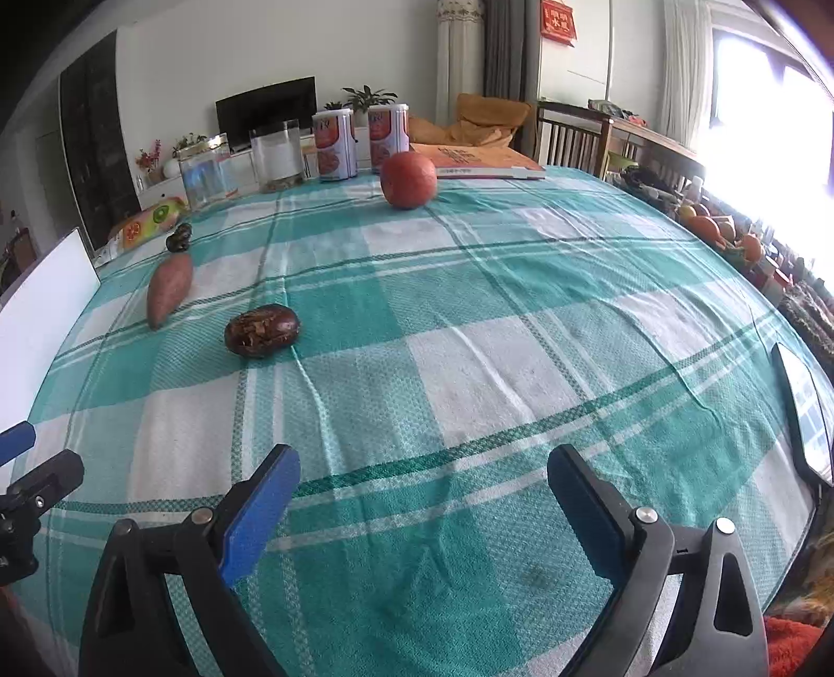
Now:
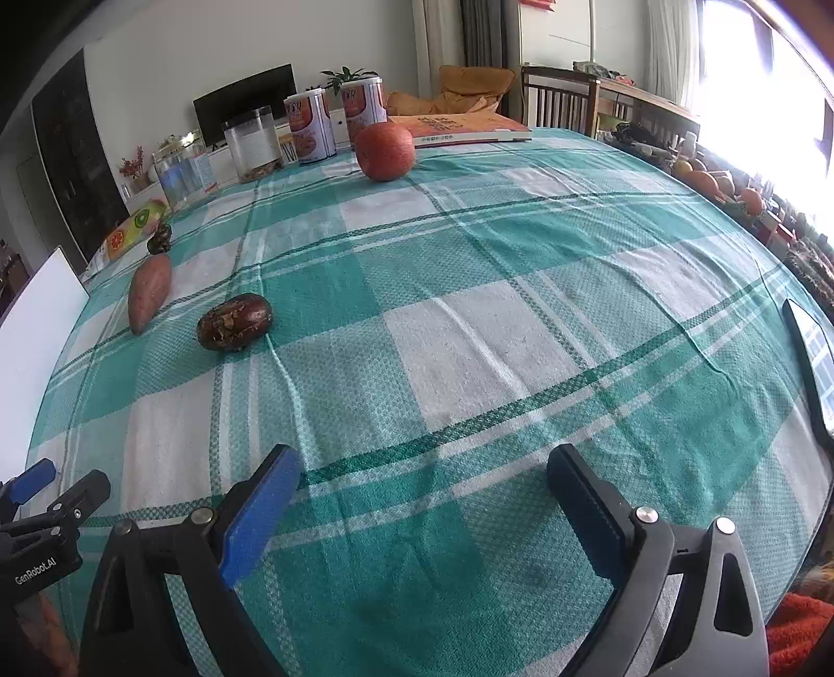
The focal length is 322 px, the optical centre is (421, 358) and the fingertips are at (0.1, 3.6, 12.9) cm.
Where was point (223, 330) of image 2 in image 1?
[253, 337]
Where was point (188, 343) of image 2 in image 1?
[210, 344]
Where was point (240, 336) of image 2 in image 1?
[269, 344]
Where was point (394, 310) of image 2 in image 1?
[415, 335]
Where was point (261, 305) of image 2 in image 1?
[290, 317]
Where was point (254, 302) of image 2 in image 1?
[283, 313]
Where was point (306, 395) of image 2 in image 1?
[331, 405]
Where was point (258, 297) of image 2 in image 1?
[286, 309]
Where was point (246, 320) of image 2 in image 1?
[277, 329]
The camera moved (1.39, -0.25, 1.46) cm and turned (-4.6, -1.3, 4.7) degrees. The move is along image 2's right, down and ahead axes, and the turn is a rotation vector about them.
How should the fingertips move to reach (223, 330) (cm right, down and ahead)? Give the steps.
In image 1: (253, 337)
Lens distortion: too large to triangulate
Depth by eye: about 14.6 cm
Right of the camera: about -10.5 cm
Down from the camera: about -1.4 cm
Offset = (right, down, depth) - fingertips = (-10.5, -1.4, 14.6) - (0.1, 3.6, 12.9) = (-10.6, -5.0, 1.7) cm
Would the fingertips close on that exact spot? no
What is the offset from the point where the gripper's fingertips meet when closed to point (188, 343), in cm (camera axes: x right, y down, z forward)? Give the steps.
In image 1: (210, 344)
Lens distortion: too large to triangulate
Depth by eye: about 17.3 cm
Right of the camera: about -15.5 cm
Down from the camera: about -1.0 cm
Offset = (right, down, depth) - fingertips = (-15.5, -1.0, 17.3) - (0.1, 3.6, 12.9) = (-15.6, -4.6, 4.4) cm
Would the fingertips close on that exact spot? no
